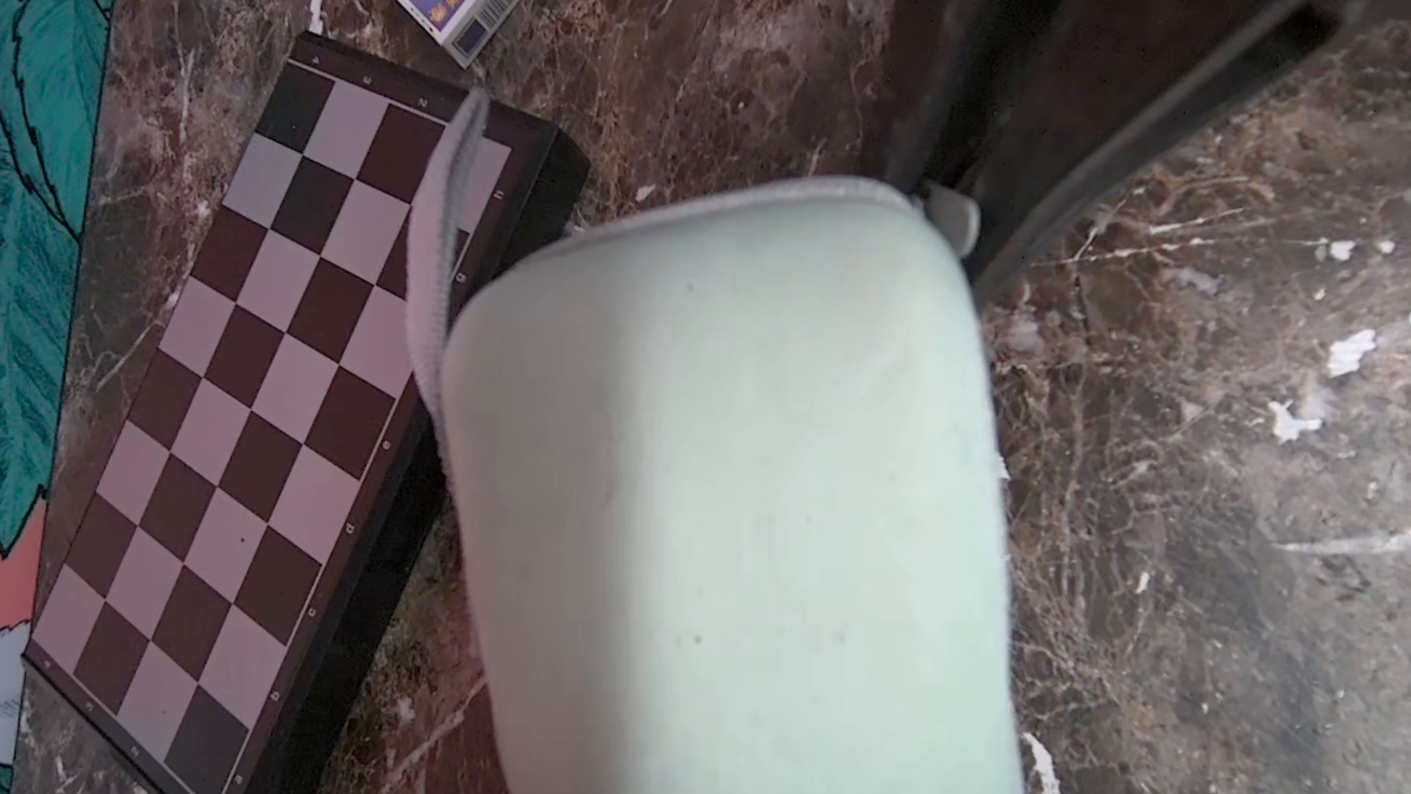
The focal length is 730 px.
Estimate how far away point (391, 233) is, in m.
0.28
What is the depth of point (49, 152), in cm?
40.9
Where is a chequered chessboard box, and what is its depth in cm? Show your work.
Pixel: (267, 488)
Edges: (142, 775), (447, 85)
Apparent size = √((447 − 142)² + (775 − 85)²) = 754 px
Real size ≈ 28.1 cm
Depth = focal length × real size ÷ apparent size = 730 × 28.1 ÷ 754 = 27.2 cm
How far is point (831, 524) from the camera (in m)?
0.07
